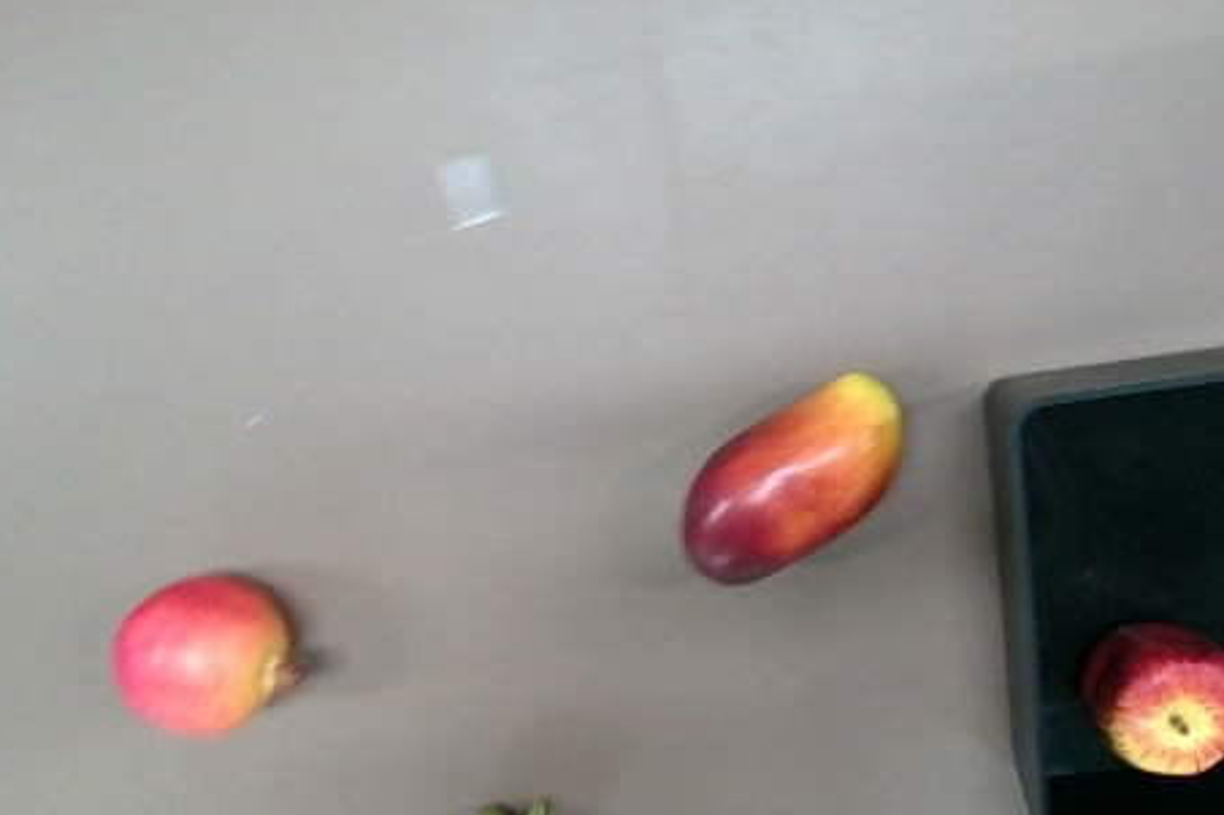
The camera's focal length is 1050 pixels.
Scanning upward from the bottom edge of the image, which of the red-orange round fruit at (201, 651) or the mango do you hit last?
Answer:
the mango
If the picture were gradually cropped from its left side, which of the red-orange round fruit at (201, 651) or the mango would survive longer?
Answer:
the mango
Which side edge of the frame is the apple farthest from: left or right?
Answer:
left
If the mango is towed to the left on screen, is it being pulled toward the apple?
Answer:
no
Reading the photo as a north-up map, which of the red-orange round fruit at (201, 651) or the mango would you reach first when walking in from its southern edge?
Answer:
the red-orange round fruit
